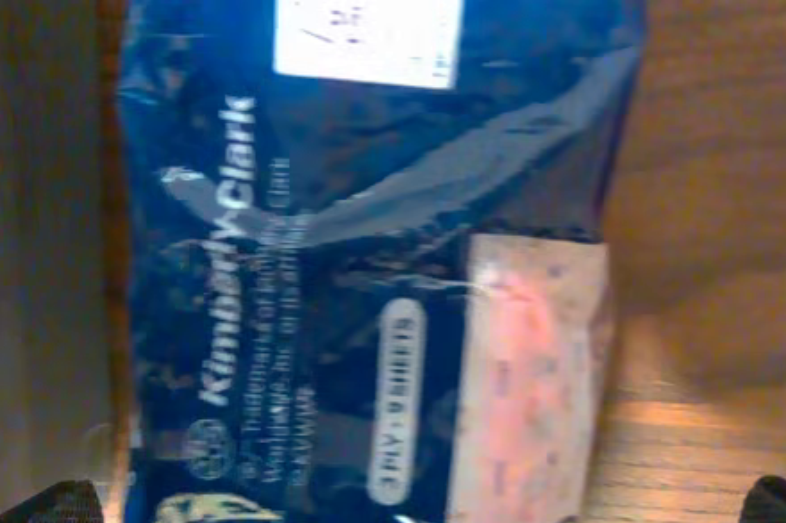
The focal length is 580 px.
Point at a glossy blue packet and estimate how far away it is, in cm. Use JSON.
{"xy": [374, 136], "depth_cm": 7.2}
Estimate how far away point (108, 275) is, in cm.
16.1
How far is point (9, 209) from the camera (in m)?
0.121
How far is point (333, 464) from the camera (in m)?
0.074
